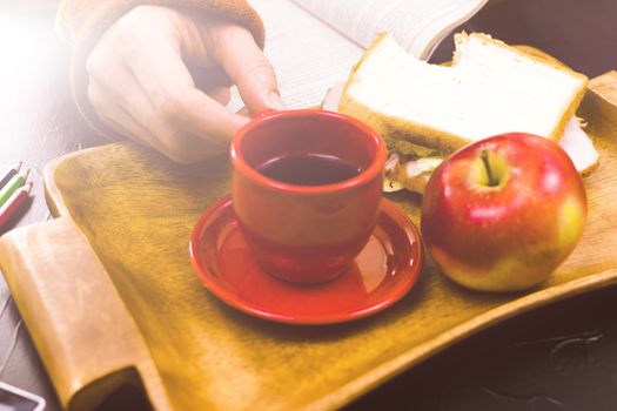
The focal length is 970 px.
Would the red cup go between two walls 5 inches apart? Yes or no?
yes

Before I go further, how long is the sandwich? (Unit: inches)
6.2 inches

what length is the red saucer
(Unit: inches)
4.1 inches

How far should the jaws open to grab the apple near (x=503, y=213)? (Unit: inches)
3.1 inches

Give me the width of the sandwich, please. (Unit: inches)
3.9 inches

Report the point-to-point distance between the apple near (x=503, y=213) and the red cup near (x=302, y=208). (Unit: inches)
3.7 inches

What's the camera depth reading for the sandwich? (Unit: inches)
22.9 inches

